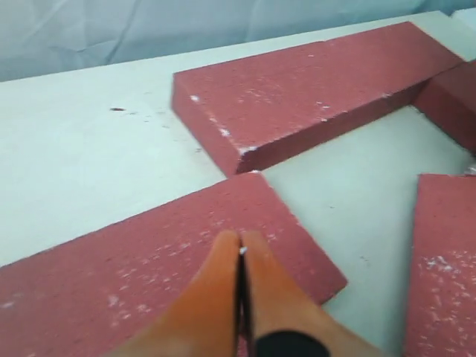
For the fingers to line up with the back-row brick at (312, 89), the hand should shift nine centimetres to the right.
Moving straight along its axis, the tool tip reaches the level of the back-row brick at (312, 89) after thirty-two centimetres.
